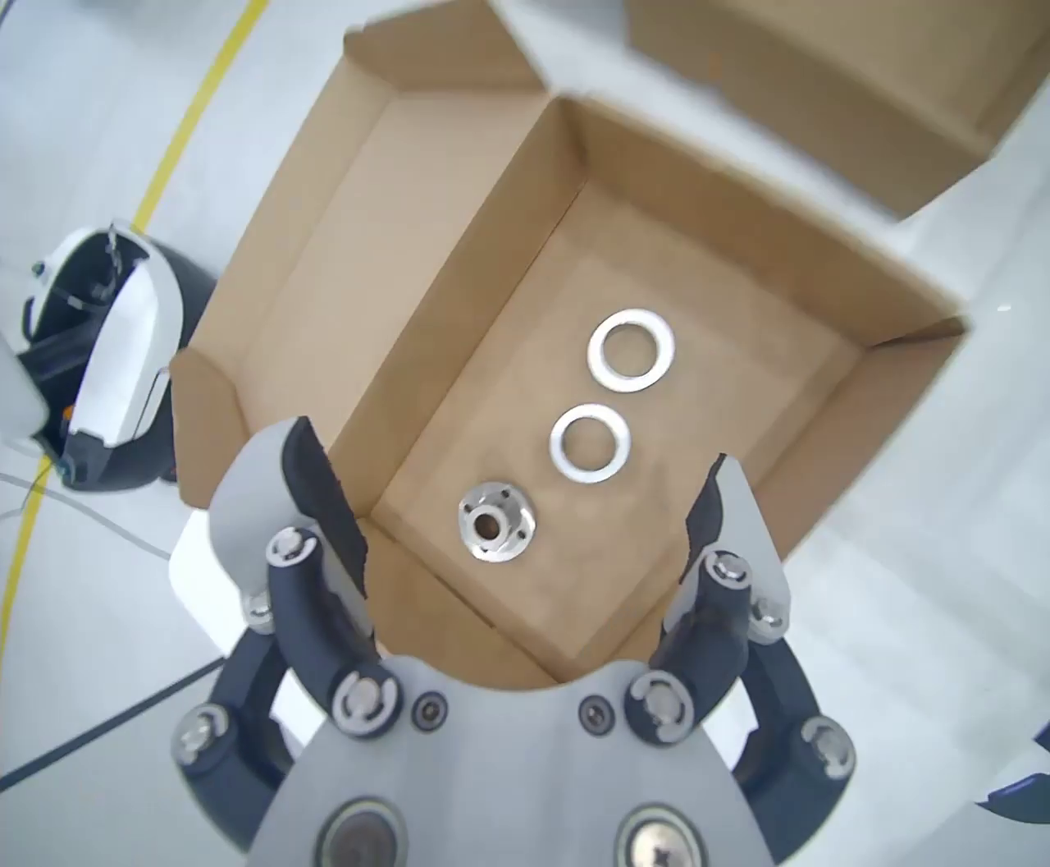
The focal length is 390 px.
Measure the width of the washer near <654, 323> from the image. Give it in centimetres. Around 5.2 cm across.
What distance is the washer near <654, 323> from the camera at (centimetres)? 23.8 cm.
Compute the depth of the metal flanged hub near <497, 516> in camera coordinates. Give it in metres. Looks like 0.258 m.
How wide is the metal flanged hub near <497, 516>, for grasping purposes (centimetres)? Something like 5.2 cm.
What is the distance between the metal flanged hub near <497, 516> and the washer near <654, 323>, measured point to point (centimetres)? The distance is about 15.5 cm.
